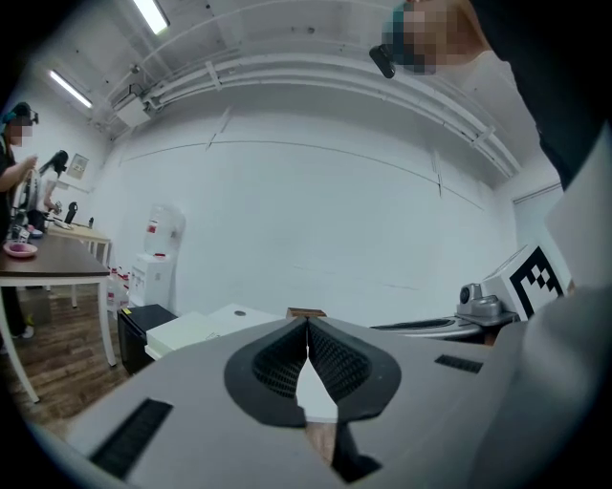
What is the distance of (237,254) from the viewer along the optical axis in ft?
3.541

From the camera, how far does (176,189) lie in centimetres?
116.2

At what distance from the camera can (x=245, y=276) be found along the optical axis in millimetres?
1059

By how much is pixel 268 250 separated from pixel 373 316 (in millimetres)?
977

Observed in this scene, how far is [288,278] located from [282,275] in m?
0.048

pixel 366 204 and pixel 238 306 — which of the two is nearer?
pixel 238 306

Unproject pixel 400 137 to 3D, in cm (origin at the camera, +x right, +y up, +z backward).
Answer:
(106.9, 123.1, -123.7)

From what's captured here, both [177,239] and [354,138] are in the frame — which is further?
[354,138]

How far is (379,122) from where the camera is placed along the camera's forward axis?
1263 mm

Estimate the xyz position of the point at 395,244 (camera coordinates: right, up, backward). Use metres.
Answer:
(0.735, 0.000, -1.078)

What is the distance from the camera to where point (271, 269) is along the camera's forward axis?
41.91 inches

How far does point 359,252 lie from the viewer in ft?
3.525

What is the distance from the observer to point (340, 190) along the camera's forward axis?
1133 mm

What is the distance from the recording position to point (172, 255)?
104.8cm

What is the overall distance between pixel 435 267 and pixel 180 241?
93.25 inches

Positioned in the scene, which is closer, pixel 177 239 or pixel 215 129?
pixel 177 239

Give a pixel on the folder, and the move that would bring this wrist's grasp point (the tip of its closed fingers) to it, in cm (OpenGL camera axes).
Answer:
(185, 330), offset (-39.1, -22.2, -23.0)

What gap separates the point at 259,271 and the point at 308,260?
1.257 feet
